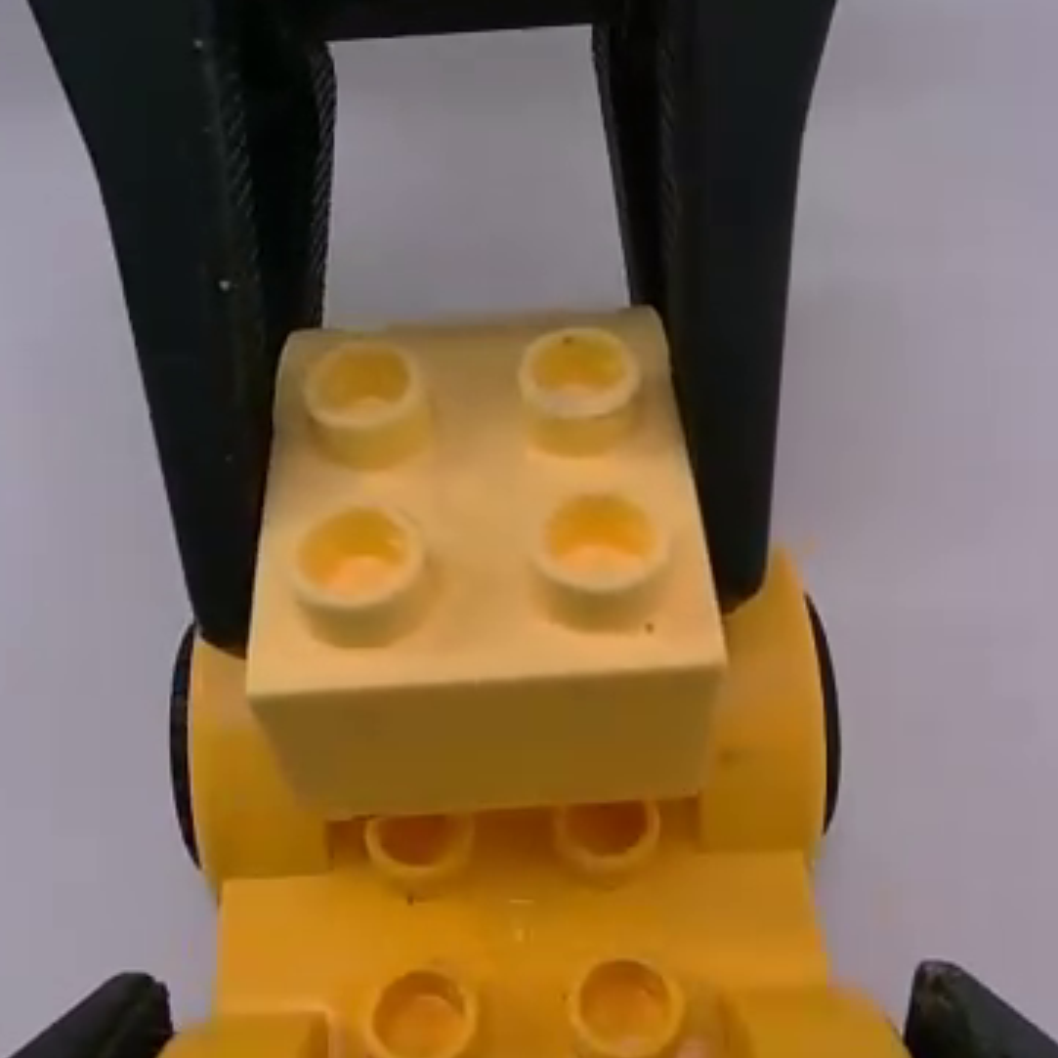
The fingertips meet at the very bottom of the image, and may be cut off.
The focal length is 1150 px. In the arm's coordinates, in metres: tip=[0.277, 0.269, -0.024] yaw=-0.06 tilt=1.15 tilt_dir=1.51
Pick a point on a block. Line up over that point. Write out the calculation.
Block: pixel (485, 631)
Where the gripper would land: (533, 1035)
Offset right in the image ≈ -0.004 m
Offset up in the image ≈ 0.019 m
Image right, in the arm's axes = (cos(yaw), sin(yaw)) = (cos(-0.06), sin(-0.06)) = (0.998, -0.060)
Image up, in the arm's axes = (-sin(yaw), cos(yaw)) = (0.060, 0.998)
Move = offset right * image right + offset up * image up = -0.004 * (0.998, -0.060) + 0.019 * (0.060, 0.998) = (-0.003, 0.019) m
Target = tip + move = (0.277, 0.269) + (-0.003, 0.019) = (0.274, 0.288) m
Distance to move = sqrt((-0.003)^2 + 0.019^2) = 0.019 m
Already lined up (within 0.02 m)? 0.019 < 0.02, so yes
